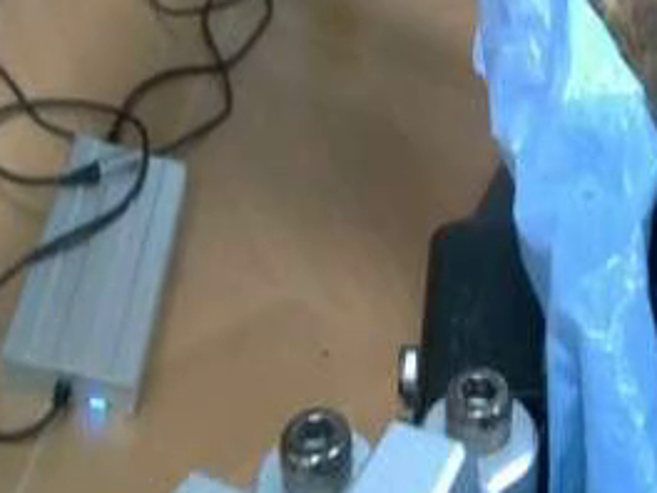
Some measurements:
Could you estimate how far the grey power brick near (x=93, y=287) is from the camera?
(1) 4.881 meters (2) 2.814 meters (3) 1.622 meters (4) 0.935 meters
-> (4)
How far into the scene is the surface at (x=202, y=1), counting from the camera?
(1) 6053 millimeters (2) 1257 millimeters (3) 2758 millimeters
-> (2)
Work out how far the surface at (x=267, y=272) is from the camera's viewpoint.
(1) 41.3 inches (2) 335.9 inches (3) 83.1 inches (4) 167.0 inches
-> (1)
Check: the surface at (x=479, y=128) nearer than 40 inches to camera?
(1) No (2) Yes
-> (1)
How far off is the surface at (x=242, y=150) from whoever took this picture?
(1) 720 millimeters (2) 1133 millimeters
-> (2)
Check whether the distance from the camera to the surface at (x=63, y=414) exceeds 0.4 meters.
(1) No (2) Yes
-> (2)
